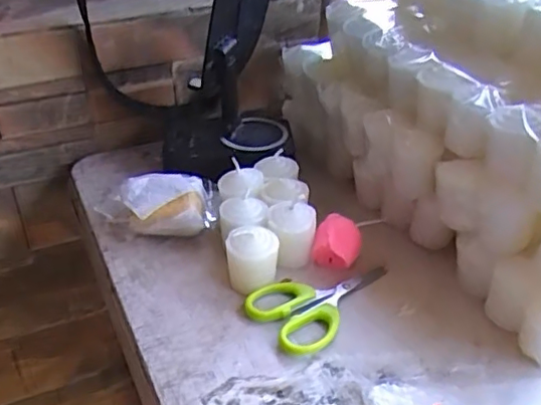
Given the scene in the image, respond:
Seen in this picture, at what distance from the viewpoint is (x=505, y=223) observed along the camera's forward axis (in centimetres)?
41.5

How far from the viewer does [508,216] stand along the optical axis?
1.347 ft

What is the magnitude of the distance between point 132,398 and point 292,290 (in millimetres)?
526

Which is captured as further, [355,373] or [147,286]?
[147,286]

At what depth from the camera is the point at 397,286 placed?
467 millimetres

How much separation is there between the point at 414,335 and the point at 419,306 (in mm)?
29

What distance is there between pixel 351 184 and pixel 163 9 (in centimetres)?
27.0

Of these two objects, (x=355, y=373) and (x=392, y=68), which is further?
(x=392, y=68)

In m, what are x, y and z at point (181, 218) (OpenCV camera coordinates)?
(-0.071, 0.013, 0.491)

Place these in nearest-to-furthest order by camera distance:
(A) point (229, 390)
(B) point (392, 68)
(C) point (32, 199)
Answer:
(A) point (229, 390)
(B) point (392, 68)
(C) point (32, 199)

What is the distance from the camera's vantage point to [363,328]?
0.435m

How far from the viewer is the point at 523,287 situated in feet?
1.341

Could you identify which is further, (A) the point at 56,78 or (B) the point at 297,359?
(A) the point at 56,78

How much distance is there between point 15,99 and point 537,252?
48.8 centimetres

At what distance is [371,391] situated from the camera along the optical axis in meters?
0.381

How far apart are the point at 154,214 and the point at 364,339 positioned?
0.195m

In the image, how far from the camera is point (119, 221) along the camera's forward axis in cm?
50.8

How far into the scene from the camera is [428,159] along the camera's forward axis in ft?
1.485

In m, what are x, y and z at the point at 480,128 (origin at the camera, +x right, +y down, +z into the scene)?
(0.142, -0.050, 0.421)

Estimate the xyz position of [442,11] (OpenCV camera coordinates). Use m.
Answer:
(0.141, -0.156, 0.509)

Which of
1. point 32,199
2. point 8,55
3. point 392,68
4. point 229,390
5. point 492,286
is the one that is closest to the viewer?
point 229,390

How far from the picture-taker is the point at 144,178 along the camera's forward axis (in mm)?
531

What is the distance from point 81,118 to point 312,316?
0.340 m
